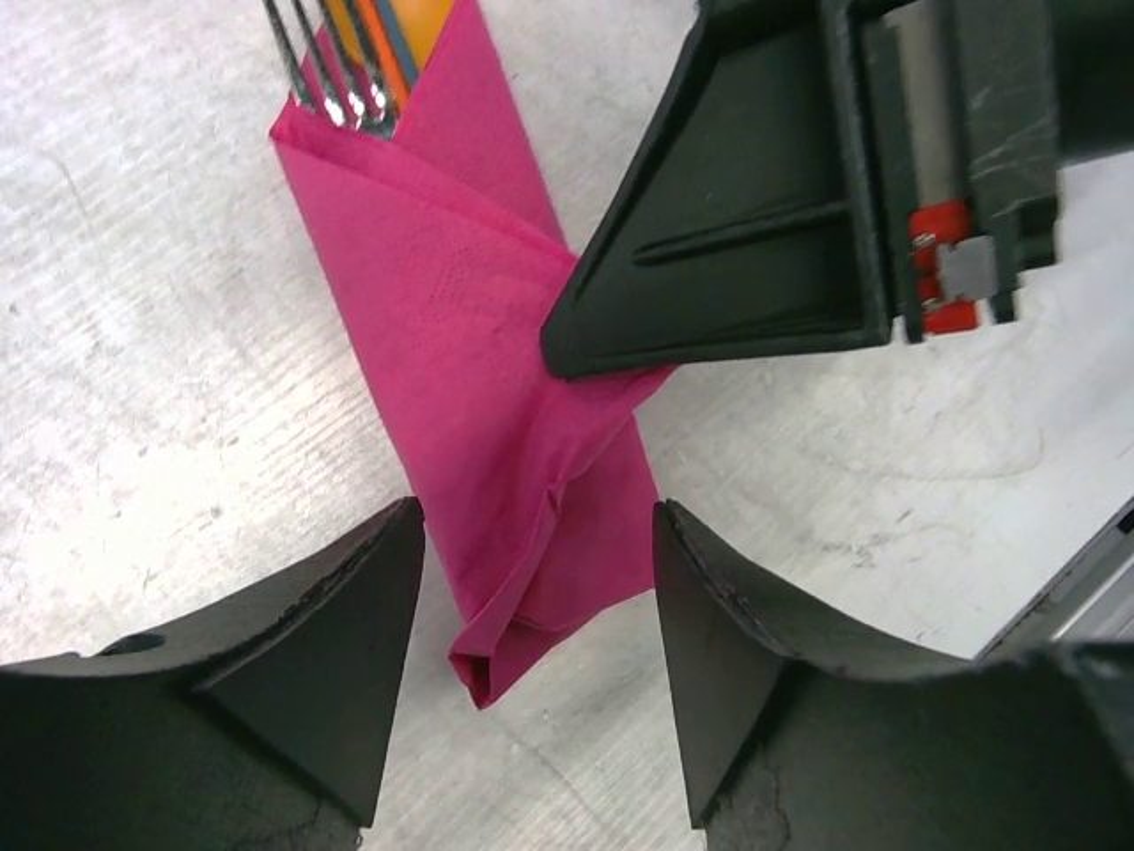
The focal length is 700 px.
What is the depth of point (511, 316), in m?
0.176
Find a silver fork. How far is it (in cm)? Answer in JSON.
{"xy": [357, 107], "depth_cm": 20.3}
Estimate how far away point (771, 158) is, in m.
0.127
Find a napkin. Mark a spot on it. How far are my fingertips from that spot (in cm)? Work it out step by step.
Where the fingertips would meet: at (539, 513), depth ~ 14.9 cm
Napkin: at (431, 222), depth ~ 18.2 cm
Ahead = object depth - fingertip depth = 18.2 - 14.9 = 3.3 cm
Right of the fingertips ~ -3.0 cm
Down from the fingertips ~ -7.2 cm
Distance = sqrt(ahead**2 + right**2 + down**2) = sqrt(3.3**2 + (-3.0)**2 + (-7.2)**2) = 8.5 cm
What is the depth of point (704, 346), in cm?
14.1
